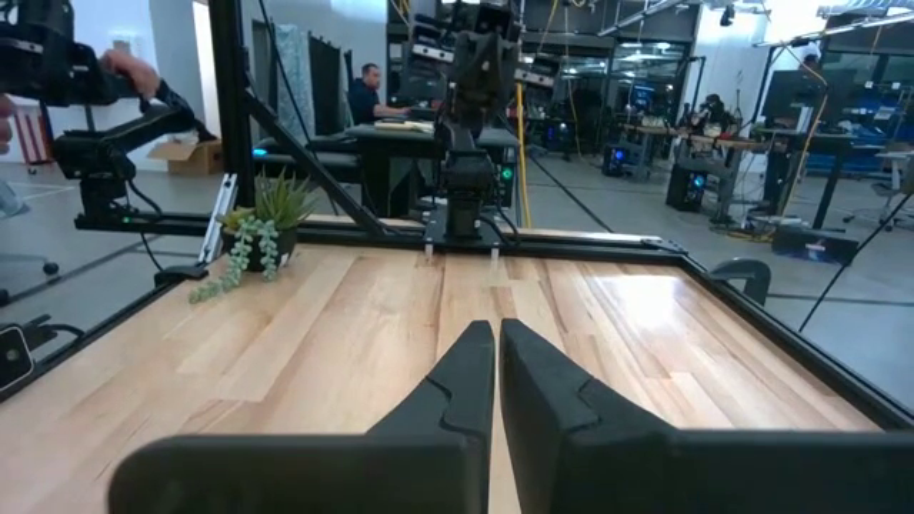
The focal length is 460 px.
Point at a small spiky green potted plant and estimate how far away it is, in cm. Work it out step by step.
Position in the image: (259, 227)
Opposite edges: (223, 229), (286, 260)
Apparent size = √((286 − 223)² + (260 − 229)²) = 70 px
True size ≈ 8.9 cm
Distance from the camera = focal length × true size / apparent size = 460 × 8.9 / 70 = 58.5 cm
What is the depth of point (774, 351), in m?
0.51
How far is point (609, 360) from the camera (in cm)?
47.1
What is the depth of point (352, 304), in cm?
55.7
